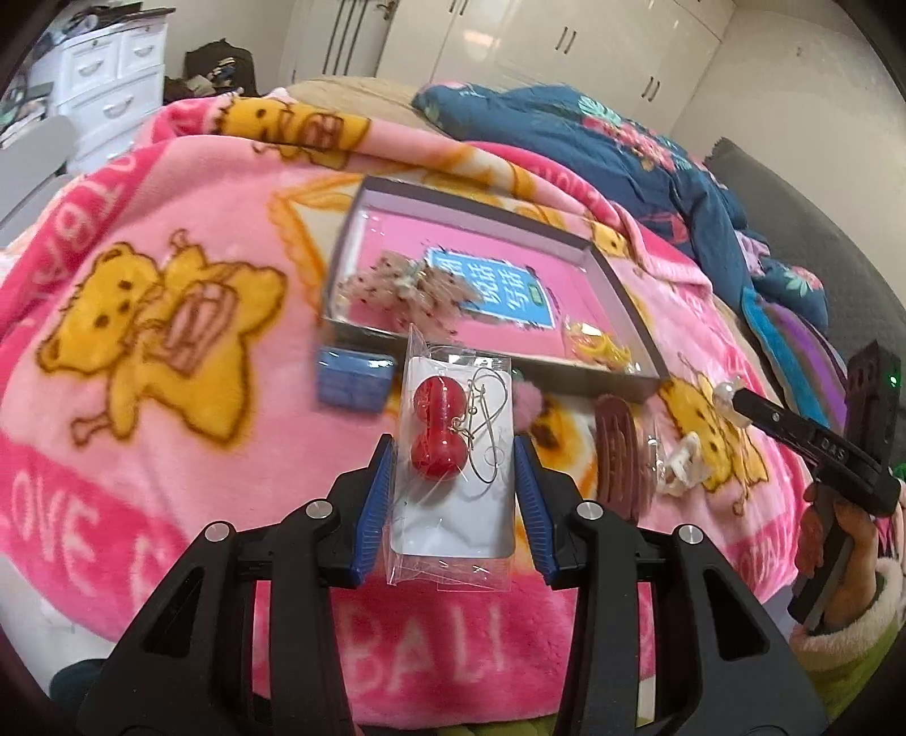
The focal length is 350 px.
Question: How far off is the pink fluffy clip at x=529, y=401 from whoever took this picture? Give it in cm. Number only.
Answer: 21.8

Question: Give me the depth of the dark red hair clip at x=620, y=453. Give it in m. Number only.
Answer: 0.230

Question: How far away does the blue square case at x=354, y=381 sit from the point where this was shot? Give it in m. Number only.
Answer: 0.190

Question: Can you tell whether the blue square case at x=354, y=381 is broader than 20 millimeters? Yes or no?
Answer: yes

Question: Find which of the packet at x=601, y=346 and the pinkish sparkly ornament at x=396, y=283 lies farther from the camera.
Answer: packet

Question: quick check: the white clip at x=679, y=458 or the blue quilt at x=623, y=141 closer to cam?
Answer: white clip

